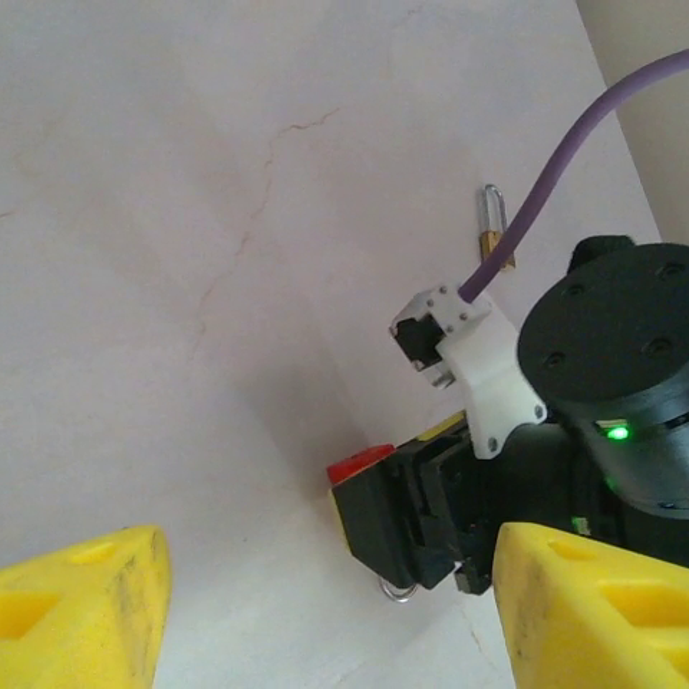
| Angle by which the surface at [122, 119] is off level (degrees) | 0 |
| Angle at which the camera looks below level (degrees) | 53 |
